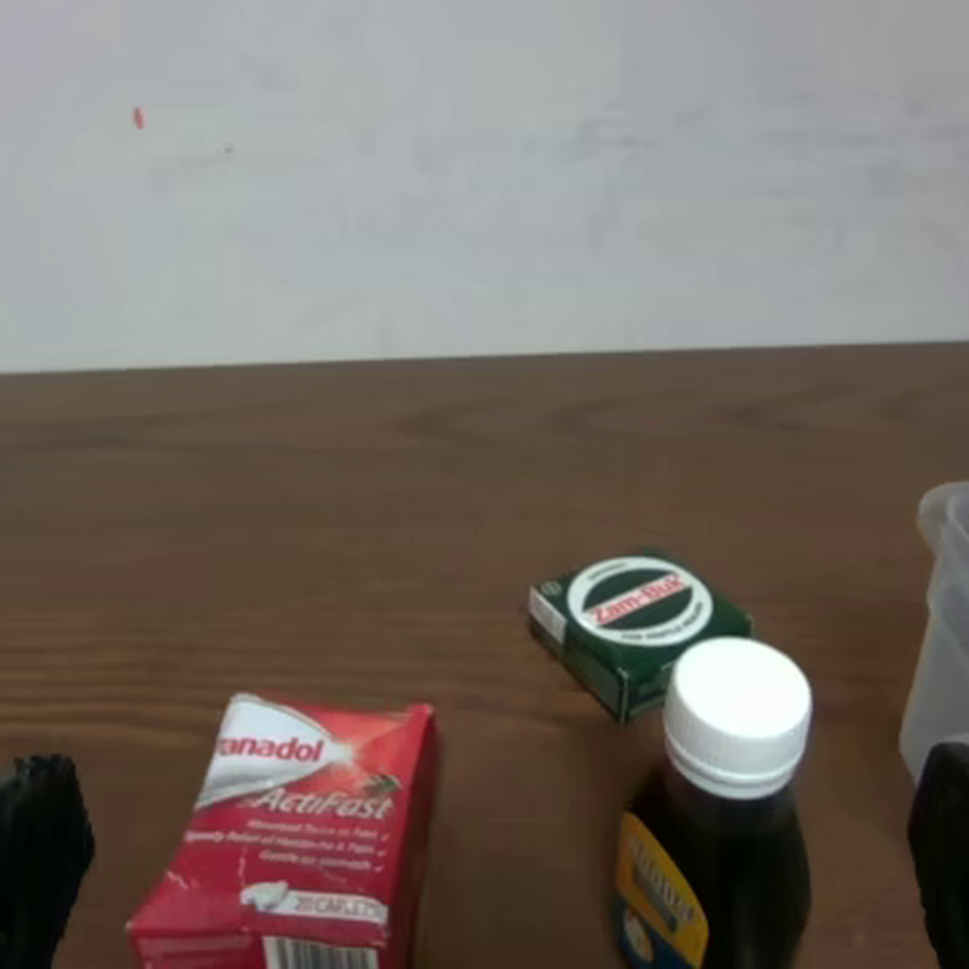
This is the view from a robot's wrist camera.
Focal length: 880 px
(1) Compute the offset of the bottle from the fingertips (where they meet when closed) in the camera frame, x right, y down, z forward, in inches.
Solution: [2.1, 2.2, 4.0]
